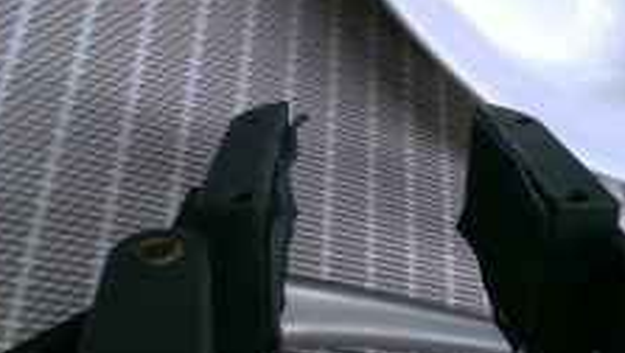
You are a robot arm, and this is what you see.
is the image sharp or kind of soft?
It's soft and low-res, with fine detail blurred.

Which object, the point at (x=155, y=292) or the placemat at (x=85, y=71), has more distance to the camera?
The placemat at (x=85, y=71)

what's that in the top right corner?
Part of a white dish, like a plate or bowl, cut off by the frame.

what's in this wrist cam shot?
Two black gripper fingers are open over a grey-brown woven, striped surface, with a smooth silver metal object at the bottom and part of a white dish at the top right.

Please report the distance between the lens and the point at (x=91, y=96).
5.2 inches

